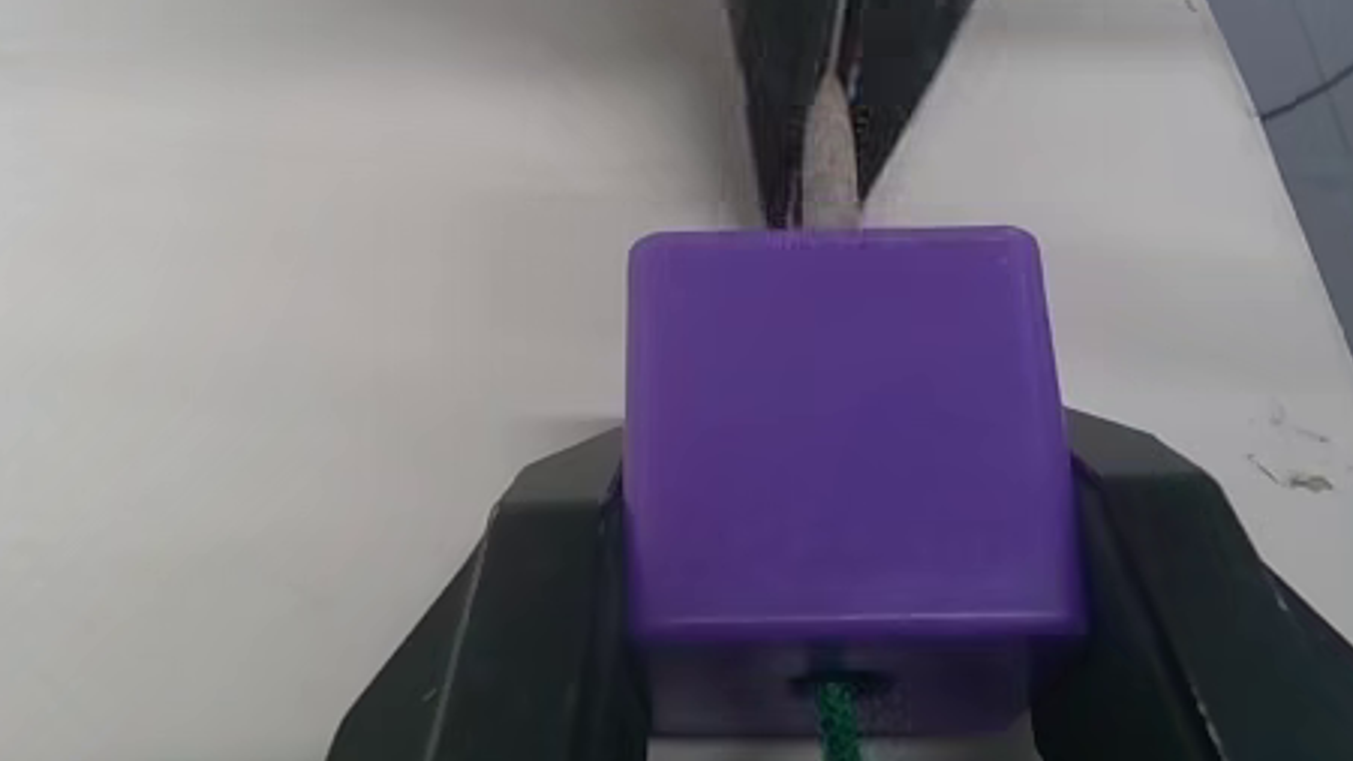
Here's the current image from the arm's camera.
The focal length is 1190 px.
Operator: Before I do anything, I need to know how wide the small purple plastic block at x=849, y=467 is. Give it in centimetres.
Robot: 2.9 cm
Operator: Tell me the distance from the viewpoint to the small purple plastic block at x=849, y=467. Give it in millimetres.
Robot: 76 mm
